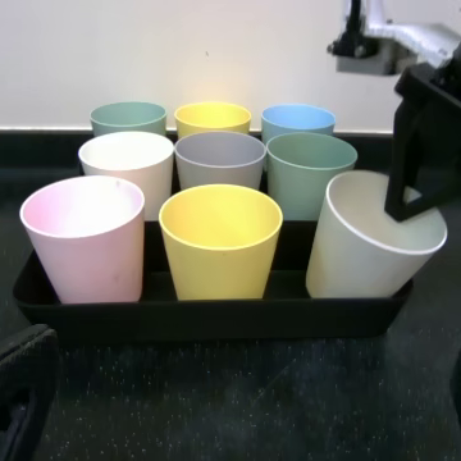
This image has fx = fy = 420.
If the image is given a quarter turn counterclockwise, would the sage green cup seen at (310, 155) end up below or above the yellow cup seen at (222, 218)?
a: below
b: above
b
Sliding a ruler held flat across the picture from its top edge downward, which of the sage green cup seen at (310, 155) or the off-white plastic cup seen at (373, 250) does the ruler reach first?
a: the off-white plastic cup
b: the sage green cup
b
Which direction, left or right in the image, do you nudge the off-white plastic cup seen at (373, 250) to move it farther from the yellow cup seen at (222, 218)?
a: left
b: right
b
